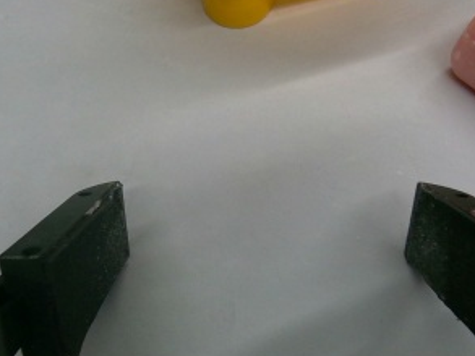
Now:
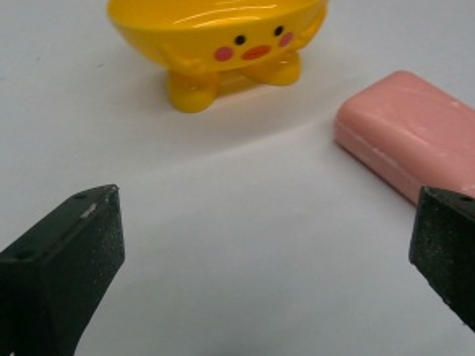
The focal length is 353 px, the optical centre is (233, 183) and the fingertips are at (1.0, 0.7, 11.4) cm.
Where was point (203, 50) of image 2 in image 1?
out of view
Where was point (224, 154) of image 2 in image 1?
[287, 87]
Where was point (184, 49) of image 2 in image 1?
out of view
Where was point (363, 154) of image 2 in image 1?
out of view
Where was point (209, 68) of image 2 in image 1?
out of view
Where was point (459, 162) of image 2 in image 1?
out of view
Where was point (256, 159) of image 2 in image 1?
[335, 95]
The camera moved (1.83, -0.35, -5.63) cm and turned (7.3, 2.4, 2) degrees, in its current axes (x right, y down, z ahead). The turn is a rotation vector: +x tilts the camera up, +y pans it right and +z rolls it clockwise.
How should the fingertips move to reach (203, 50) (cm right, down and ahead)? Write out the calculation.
Match in image 1: out of view, so can't triangulate
Depth ≈ 17.0 cm
Right of the camera = (x - centre x) · depth / focal length = (203 - 233) · 17.0 / 353 = -1.4 cm
Down from the camera = (y - centre y) · depth / focal length = (50 - 183) · 17.0 / 353 = -6.4 cm
From the fingertips = (right, down, depth) - fingertips = (-1.4, -6.4, 17.0) - (1.0, 0.7, 11.4) = (-2.4, -7.1, 5.6) cm
Would closing now pinch that exact spot? no
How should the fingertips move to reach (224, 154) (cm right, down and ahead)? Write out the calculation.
Match in image 1: (287, 87)
Lens distortion: small
Without the rotation = (287, 87) rotated by (-7.3, -2.4, -2) degrees = (268, 133)
Parallax in x = 268 - 224 = 44 px
Pixels from centre = 268 - 233 = 35 px
Depth = (focal length · move right - pixels from centre · move ahead) / parallax = (353 · 1.83 - 35 · (-5.63)) / 44 = (645.99 - (-197.05)) / 44 = 843.04 / 44 = 19.2 cm
Right of the camera = (x - centre x) · depth / focal length = (224 - 233) · 19.2 / 353 = -0.5 cm
Down from the camera = (y - centre y) · depth / focal length = (154 - 183) · 19.2 / 353 = -1.6 cm
From the fingertips = (right, down, depth) - fingertips = (-0.5, -1.6, 19.2) - (1.0, 0.7, 11.4) = (-1.5, -2.3, 7.8) cm
Would closing now pinch that exact spot? no
